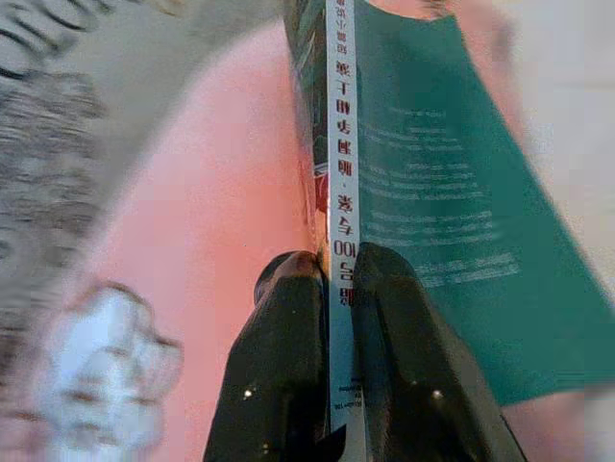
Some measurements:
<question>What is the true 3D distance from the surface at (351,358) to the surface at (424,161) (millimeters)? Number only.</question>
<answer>78</answer>
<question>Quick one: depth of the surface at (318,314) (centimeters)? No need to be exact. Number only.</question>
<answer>7</answer>
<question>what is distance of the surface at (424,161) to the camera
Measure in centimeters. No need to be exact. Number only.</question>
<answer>13</answer>
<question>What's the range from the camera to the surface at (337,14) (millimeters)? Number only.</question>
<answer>110</answer>
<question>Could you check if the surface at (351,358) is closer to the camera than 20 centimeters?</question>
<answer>yes</answer>
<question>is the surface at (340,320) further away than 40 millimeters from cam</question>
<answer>yes</answer>
